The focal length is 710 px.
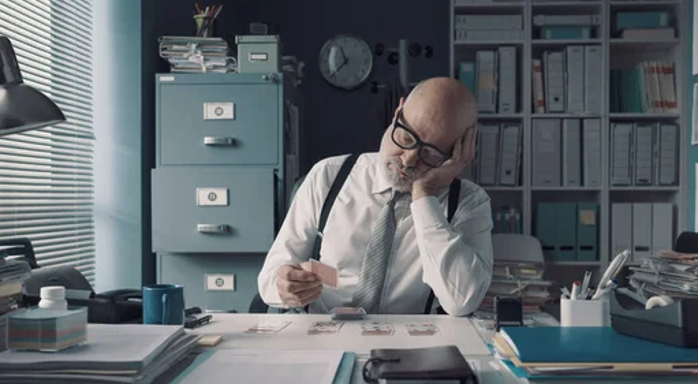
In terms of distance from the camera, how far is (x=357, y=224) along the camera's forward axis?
2.04 m

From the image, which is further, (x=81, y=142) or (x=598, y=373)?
(x=81, y=142)

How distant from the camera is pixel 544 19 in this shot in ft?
12.6

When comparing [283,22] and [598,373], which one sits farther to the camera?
[283,22]

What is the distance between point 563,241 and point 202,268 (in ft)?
6.40

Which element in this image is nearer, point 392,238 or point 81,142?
point 392,238

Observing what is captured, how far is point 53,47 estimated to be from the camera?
2.77 metres

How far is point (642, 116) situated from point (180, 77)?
2395 millimetres

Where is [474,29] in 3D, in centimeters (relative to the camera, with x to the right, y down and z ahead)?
(68, -88, 386)

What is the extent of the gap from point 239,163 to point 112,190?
578 mm

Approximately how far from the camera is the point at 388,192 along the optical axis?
2.03 metres

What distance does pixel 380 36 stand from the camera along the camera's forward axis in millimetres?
4406

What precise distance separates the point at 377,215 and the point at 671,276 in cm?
78

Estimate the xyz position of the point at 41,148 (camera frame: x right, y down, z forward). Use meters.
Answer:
(-1.18, -0.17, 2.73)

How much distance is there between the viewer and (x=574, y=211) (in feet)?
12.5

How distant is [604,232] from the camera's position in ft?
12.5

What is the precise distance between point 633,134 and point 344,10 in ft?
6.10

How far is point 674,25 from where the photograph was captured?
377 centimetres

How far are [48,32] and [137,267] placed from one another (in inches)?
40.5

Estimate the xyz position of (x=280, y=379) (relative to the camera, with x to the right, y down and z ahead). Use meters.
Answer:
(-0.10, 0.27, 1.01)

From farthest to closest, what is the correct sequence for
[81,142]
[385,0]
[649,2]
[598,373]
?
[385,0] → [649,2] → [81,142] → [598,373]

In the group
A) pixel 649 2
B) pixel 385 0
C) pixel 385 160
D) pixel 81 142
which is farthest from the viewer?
pixel 385 0

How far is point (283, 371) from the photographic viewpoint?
1062 millimetres
